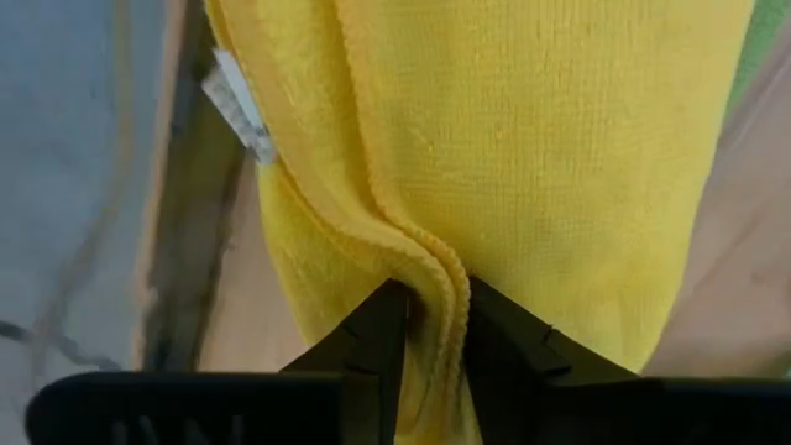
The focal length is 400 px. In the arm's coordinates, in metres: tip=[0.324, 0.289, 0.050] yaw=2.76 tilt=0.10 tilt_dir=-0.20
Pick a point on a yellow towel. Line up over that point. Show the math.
Yellow towel: at (435, 267)
Going straight down, the gripper lands at: (435, 295)
Gap right in the picture ≈ 0.000 m
Gap up in the picture ≈ 0.017 m
Picture right, in the arm's axes = (cos(yaw), sin(yaw)) = (cos(2.76), sin(2.76)) = (-0.928, 0.372)
Picture up, in the arm's axes = (-sin(yaw), cos(yaw)) = (-0.372, -0.928)
Move = gap right × picture right + gap up × picture up = 0.000 × (-0.928, 0.372) + 0.017 × (-0.372, -0.928) = (-0.006, -0.016) m
Target = tip + move = (0.324, 0.289) + (-0.006, -0.016) = (0.318, 0.273) m
Distance to move = √((-0.006)² + (-0.016)²) = 0.017 m
Lined up already (within 0.02 m)? 0.017 < 0.02, so yes
